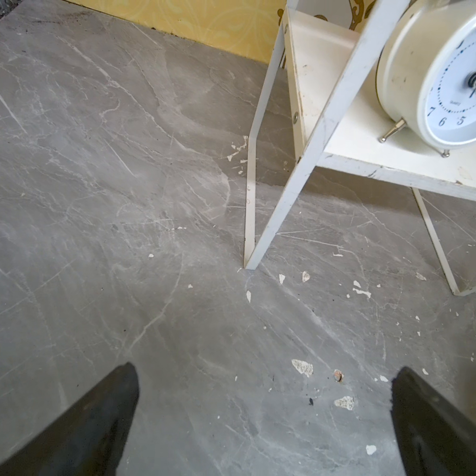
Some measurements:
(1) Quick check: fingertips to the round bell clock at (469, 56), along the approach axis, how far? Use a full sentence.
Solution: For the fingertips to be even with the round bell clock at (469, 56), the arm must advance 110 millimetres.
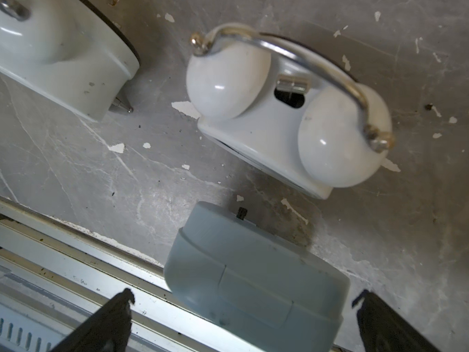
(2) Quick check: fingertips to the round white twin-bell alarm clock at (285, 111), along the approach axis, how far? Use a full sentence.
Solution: For the fingertips to be even with the round white twin-bell alarm clock at (285, 111), the arm must advance 30 millimetres.
